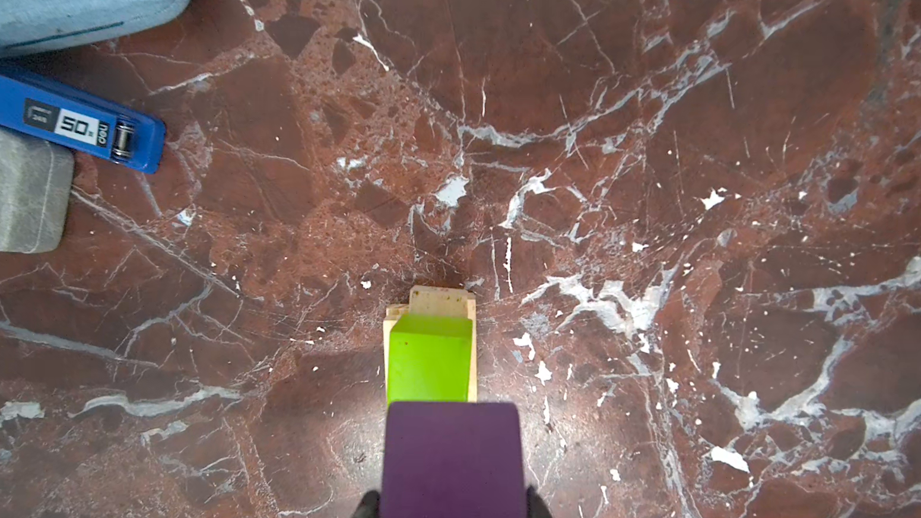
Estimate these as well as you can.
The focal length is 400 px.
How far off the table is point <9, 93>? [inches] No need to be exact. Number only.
2
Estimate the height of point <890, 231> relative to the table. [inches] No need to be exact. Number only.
0
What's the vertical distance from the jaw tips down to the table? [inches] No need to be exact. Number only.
7
